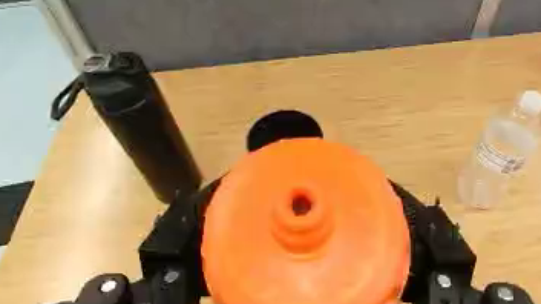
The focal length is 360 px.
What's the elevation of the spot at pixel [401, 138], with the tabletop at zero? It's 0 mm up.
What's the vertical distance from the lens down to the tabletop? It's 491 mm up.
